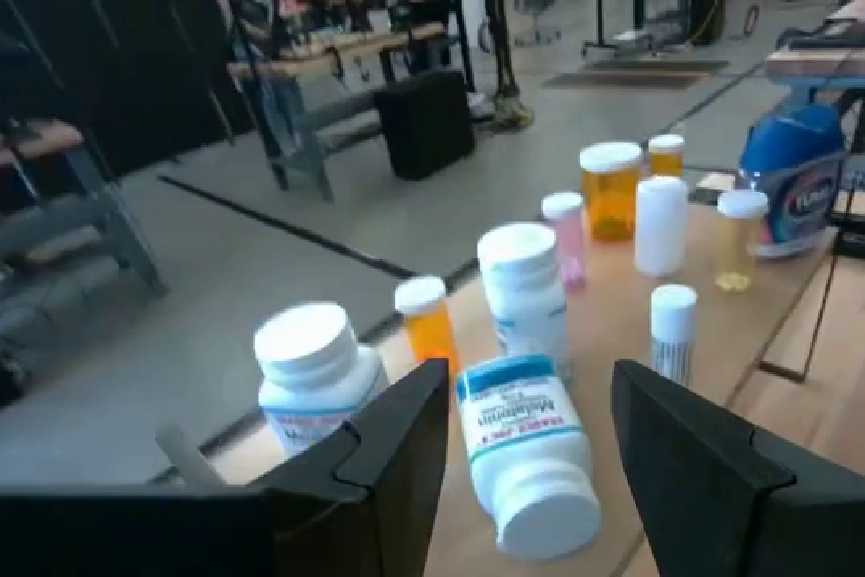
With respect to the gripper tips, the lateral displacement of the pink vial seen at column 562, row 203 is 3cm to the right.
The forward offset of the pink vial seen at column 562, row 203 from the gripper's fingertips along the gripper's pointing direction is 24cm.
